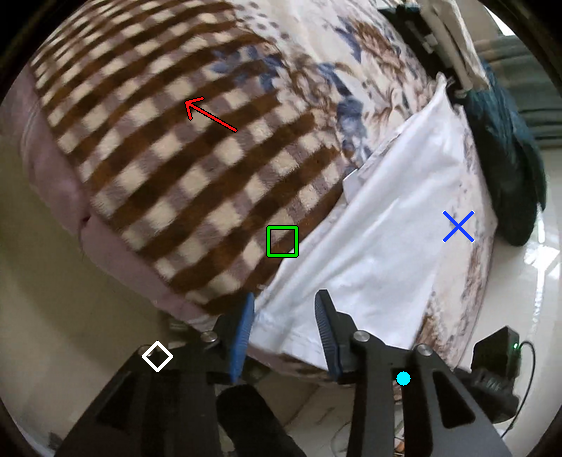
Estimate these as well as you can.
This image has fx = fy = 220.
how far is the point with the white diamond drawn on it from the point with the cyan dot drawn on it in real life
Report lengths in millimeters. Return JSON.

{"result_mm": 98}

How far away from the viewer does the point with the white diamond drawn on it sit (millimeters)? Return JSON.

{"result_mm": 63}

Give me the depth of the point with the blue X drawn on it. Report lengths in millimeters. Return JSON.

{"result_mm": 339}

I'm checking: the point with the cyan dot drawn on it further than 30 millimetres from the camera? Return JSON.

{"result": true}

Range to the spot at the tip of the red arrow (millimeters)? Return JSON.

{"result_mm": 133}

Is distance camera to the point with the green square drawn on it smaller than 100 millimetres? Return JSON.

{"result": false}

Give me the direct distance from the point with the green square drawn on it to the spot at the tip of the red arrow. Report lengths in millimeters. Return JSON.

{"result_mm": 140}

